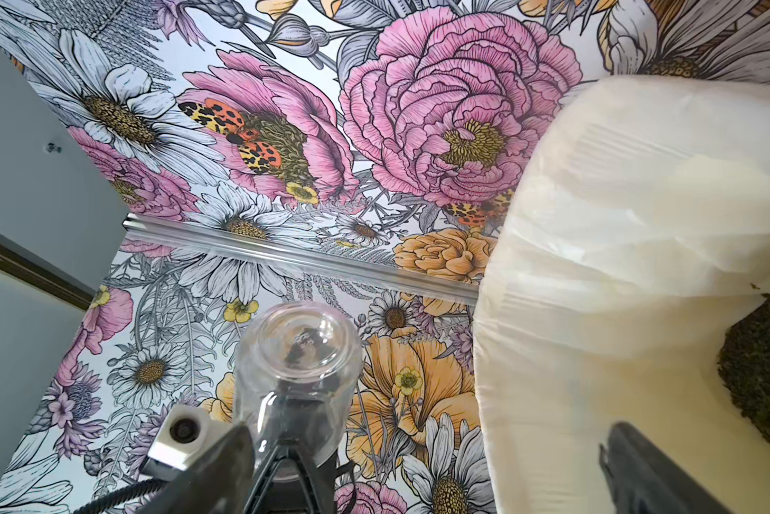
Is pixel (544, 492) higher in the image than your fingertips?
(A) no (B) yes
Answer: (A) no
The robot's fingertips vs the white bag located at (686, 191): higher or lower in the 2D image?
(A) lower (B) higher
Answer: (A) lower
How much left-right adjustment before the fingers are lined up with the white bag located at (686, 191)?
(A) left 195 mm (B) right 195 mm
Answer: (B) right 195 mm
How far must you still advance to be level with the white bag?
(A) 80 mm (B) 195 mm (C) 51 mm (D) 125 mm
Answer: (B) 195 mm
